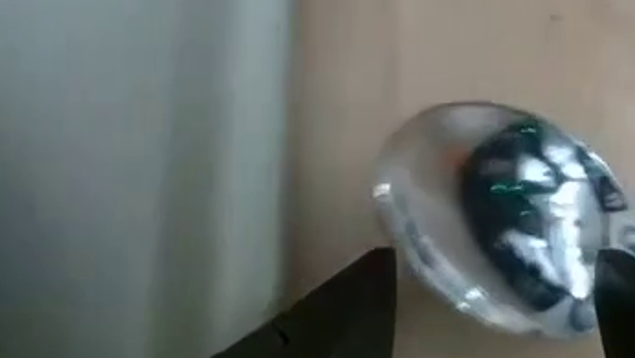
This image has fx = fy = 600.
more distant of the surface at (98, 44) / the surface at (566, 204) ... the surface at (98, 44)
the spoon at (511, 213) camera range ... 10cm
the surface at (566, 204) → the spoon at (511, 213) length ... 1cm
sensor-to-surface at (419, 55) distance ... 13cm
